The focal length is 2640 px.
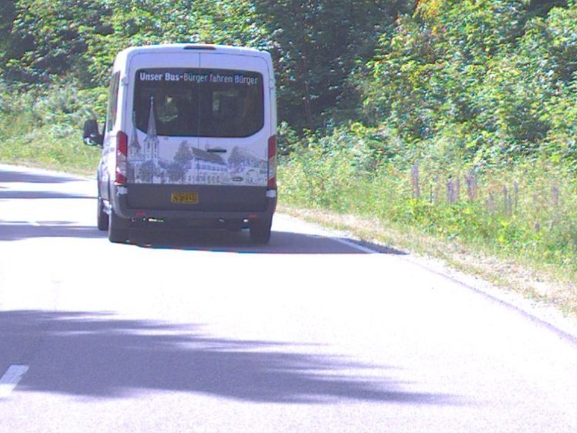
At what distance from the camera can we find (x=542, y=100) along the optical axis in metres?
44.5

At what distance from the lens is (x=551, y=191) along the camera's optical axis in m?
36.0

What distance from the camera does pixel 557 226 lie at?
34.3 meters

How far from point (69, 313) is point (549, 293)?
4.68 m

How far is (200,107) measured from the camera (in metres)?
31.3

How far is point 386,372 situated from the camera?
1660 cm

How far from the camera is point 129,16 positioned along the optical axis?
80288 millimetres

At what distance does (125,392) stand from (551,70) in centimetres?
3213

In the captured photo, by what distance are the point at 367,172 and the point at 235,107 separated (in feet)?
55.4

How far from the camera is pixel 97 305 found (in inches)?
878

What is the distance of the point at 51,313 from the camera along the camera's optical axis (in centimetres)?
2141

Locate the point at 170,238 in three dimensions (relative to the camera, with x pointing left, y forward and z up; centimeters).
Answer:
(149, 3351, -28)

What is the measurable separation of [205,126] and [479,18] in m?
23.8

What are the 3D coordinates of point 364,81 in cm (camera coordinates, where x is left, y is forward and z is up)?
(-178, 6157, 314)

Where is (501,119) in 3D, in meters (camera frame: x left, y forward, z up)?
(-3.88, 47.93, 1.74)

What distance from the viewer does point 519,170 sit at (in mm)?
43071
